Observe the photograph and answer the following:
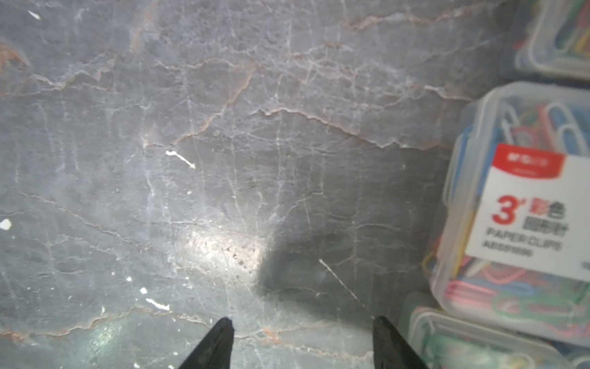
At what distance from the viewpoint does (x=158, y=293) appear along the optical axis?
0.123 meters

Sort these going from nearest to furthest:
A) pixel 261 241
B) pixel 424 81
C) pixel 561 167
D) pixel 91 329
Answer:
1. pixel 561 167
2. pixel 424 81
3. pixel 261 241
4. pixel 91 329

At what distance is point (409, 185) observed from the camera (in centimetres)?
9.4

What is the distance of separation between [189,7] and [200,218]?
3.33 inches

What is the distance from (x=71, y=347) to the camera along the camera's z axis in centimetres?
14.0

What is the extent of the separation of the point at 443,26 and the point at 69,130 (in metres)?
0.171

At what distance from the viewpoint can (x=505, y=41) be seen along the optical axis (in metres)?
0.082

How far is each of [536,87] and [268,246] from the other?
10.7cm

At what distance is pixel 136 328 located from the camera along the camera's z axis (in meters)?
0.129

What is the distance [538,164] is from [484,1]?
0.058m

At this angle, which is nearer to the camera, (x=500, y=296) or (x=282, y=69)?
(x=500, y=296)

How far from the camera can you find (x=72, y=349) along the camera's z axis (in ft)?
0.459

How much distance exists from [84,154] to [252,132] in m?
0.087

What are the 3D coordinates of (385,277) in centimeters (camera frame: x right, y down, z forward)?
(4.0, 3.8, 10.0)

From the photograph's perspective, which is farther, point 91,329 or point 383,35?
point 91,329

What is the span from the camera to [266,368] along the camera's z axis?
0.385 ft

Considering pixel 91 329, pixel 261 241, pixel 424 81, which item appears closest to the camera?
pixel 424 81

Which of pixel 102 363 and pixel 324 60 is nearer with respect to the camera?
pixel 324 60

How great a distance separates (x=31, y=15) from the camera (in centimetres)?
11.5

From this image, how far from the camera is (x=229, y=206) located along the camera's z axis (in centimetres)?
11.0

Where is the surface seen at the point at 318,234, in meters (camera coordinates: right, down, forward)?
(0.011, 0.021, 0.104)

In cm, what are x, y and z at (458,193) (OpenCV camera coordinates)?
(5.4, 0.3, 7.5)
